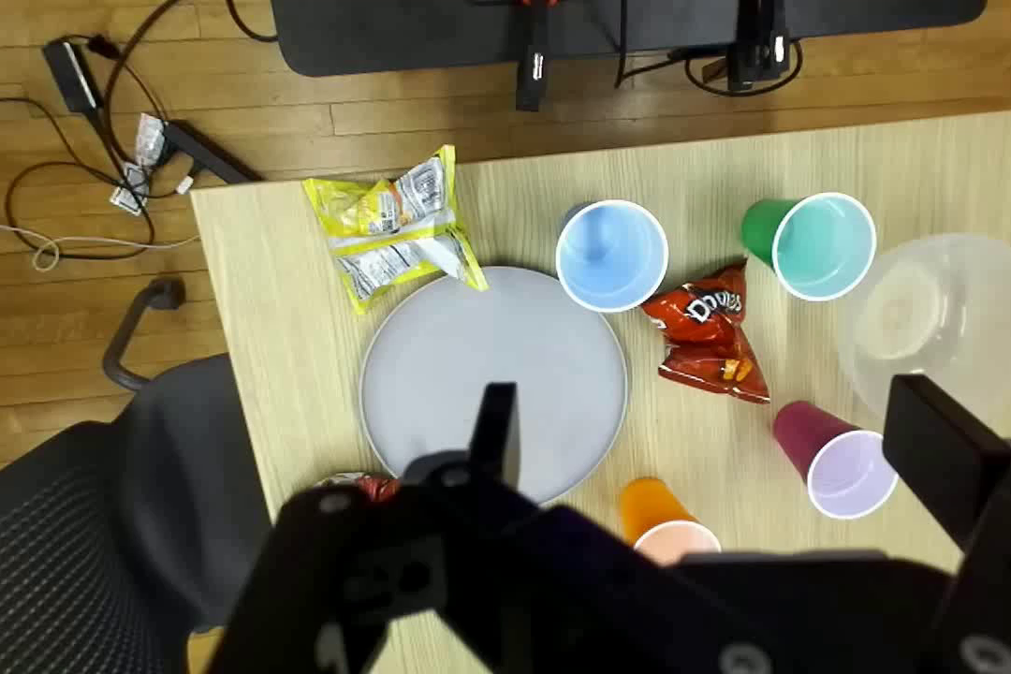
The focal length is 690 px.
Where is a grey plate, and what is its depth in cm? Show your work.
Position in the image: (461, 338)
Edge pixels: (366, 354), (625, 403)
Size in pixels = sqrt((625 - 366)**2 + (403 - 354)**2) = 264 px
Actual size ~ 26.6 cm
Depth = focal length * actual size / size in pixels = 690 * 26.6 / 264 = 69.5 cm
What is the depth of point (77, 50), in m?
1.233
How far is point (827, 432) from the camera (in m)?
0.660
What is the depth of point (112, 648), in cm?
81.1
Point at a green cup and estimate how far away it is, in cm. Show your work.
Position in the image: (812, 235)
Edge pixels: (804, 198), (816, 301)
Size in pixels = sqrt((816 - 804)**2 + (301 - 198)**2) = 104 px
Actual size ~ 9.8 cm
Depth = focal length * actual size / size in pixels = 690 * 9.8 / 104 = 65.0 cm
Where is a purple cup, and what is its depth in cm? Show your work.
Position in the image: (832, 450)
Edge pixels: (809, 403), (871, 512)
Size in pixels = sqrt((871 - 809)**2 + (512 - 403)**2) = 125 px
Actual size ~ 12.1 cm
Depth = focal length * actual size / size in pixels = 690 * 12.1 / 125 = 66.8 cm
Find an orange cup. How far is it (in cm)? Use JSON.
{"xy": [653, 511], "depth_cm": 68.1}
